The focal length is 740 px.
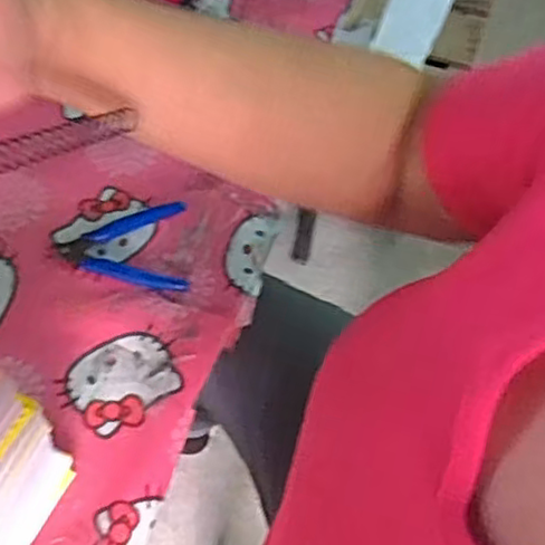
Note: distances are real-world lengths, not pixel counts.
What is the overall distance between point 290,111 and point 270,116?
0.011 metres

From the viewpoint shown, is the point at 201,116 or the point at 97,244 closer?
the point at 201,116

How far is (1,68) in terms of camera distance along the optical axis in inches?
12.61

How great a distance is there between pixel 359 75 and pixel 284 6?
43.1 centimetres

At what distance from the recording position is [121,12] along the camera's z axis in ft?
1.112

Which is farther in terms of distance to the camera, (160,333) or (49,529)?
(160,333)

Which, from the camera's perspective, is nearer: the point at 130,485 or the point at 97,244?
the point at 130,485

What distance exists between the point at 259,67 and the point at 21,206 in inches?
13.87

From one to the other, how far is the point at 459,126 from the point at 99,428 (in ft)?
1.161

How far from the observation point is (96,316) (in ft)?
1.954

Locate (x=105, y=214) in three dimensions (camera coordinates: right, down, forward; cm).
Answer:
(-14.7, -5.1, 64.2)

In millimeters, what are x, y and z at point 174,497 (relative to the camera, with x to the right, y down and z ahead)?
(-159, 362, 1203)

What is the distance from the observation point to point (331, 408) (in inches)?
13.13

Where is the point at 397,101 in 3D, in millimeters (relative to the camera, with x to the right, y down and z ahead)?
(65, -90, 385)

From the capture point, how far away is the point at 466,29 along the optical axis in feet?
5.348

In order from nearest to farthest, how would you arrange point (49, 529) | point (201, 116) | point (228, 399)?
point (201, 116)
point (49, 529)
point (228, 399)

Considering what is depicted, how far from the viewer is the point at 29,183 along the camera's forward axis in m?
0.653

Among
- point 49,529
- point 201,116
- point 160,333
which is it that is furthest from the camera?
point 160,333

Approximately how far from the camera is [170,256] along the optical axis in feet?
2.059

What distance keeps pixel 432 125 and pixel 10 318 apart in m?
0.387

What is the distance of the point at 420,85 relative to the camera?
1.286 feet

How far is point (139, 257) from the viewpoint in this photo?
626 mm

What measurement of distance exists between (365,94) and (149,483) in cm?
32.0
